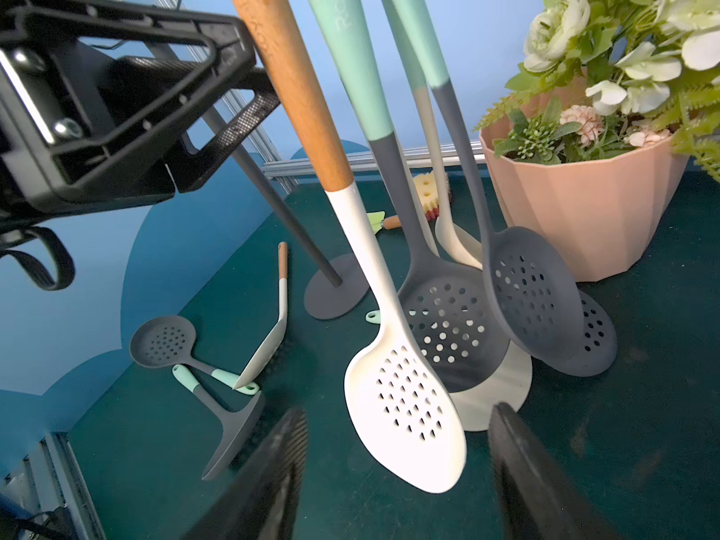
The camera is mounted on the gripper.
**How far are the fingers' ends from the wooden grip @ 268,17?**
15.0 centimeters

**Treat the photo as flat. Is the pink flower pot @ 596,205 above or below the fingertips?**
above

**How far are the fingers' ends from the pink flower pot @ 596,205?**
28.0 centimeters

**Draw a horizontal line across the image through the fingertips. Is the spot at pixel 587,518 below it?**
yes

